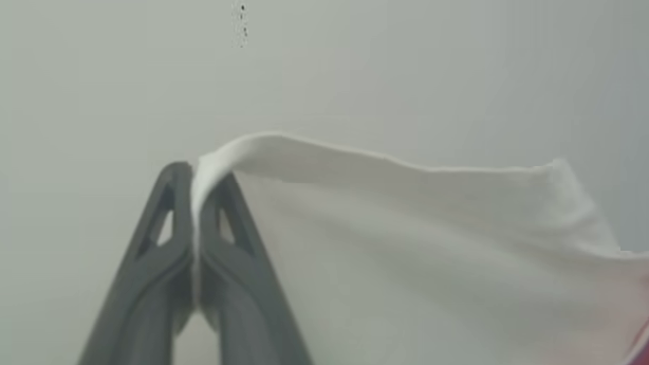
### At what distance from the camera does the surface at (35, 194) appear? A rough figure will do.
Relative to the camera, the surface at (35, 194) sits at a depth of 53cm.

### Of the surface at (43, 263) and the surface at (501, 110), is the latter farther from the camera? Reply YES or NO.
YES.

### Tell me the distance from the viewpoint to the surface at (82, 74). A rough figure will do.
Looking through the camera, the surface at (82, 74) is about 54cm away.

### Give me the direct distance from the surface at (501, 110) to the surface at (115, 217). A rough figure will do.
From the surface at (501, 110) to the surface at (115, 217) it is 48cm.

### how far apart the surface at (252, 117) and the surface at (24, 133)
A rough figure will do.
A straight line from the surface at (252, 117) to the surface at (24, 133) would be 26cm long.

